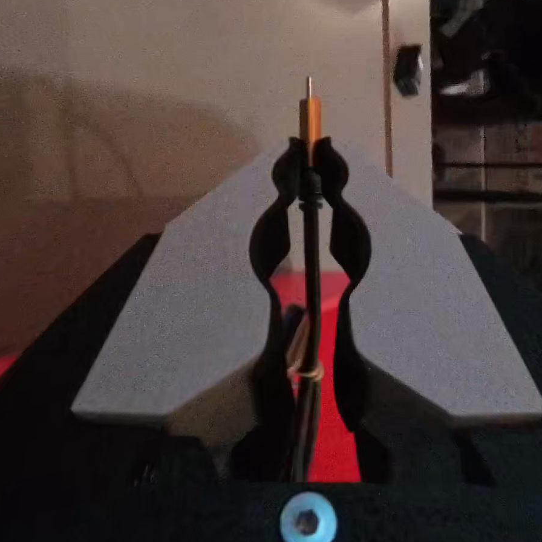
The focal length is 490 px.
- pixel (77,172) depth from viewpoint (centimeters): 25.9
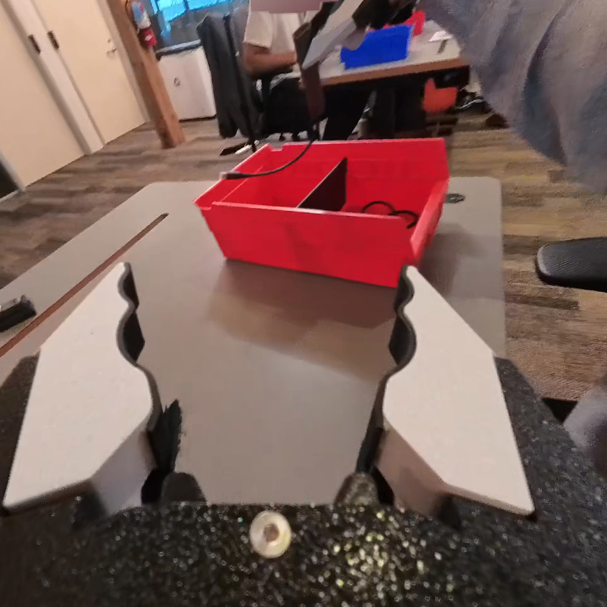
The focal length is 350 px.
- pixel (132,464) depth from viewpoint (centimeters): 6.4
